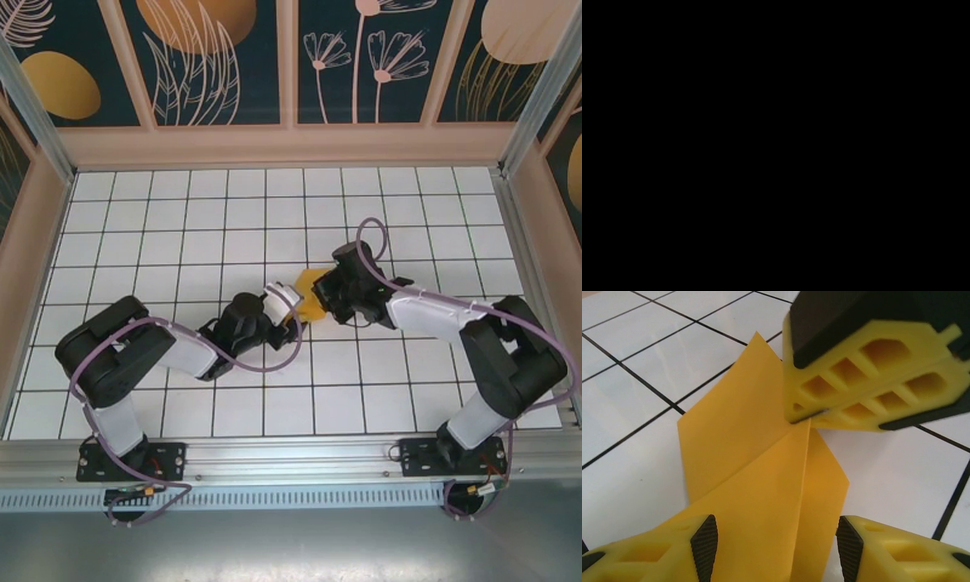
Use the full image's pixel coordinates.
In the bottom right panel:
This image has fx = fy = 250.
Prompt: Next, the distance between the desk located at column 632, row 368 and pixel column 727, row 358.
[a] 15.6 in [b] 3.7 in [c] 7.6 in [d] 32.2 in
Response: b

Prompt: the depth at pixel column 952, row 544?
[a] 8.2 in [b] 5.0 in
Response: b

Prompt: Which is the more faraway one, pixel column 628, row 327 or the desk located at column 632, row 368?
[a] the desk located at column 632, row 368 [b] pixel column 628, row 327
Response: b

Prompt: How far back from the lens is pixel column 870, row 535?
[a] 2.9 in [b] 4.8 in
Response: a

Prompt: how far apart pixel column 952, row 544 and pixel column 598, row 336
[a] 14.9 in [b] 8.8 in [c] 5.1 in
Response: a

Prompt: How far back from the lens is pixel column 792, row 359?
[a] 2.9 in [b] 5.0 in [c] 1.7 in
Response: a

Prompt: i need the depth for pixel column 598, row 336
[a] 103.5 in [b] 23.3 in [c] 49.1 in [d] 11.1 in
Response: d

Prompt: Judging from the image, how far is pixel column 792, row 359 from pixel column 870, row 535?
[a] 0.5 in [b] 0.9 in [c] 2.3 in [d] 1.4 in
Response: c

